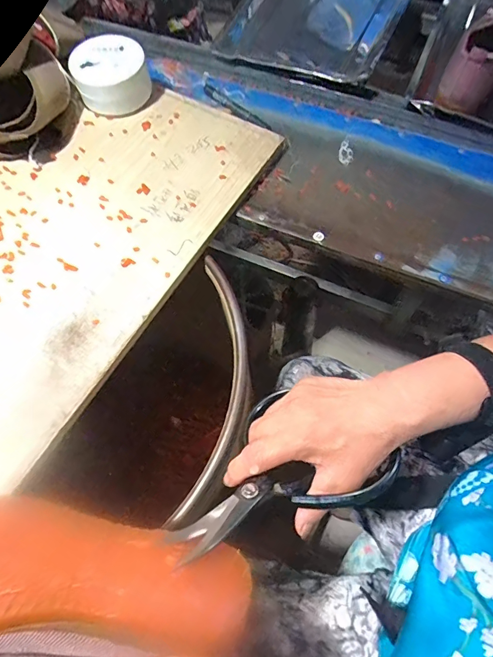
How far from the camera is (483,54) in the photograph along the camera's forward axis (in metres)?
0.530

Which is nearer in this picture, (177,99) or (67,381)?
(67,381)

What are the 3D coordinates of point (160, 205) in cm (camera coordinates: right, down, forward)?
(-11.2, -16.0, 53.0)

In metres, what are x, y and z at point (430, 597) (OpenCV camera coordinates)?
(0.121, 0.176, 0.255)

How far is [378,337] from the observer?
1.084 meters

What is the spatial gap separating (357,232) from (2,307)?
1.458 feet

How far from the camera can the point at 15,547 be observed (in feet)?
0.784

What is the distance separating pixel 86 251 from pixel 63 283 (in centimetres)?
4.9

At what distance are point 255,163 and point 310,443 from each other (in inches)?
16.77

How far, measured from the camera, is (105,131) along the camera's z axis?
23.07 inches

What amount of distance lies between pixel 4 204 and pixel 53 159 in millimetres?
92

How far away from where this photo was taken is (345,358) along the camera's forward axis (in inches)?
44.82

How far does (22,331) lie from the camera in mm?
453

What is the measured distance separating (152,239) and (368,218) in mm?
288

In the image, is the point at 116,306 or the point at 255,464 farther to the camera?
the point at 116,306

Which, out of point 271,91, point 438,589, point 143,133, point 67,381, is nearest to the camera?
point 438,589

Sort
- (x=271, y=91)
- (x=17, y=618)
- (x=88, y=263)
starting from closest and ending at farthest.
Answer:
(x=17, y=618) → (x=88, y=263) → (x=271, y=91)

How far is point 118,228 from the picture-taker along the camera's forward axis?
1.674ft

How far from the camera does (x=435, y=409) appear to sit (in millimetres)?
284

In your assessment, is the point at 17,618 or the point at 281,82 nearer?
the point at 17,618

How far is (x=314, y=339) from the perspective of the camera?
1.142 meters

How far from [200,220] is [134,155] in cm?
14.8

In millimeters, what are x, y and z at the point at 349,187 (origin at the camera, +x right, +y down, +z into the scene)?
(146, -199, 569)
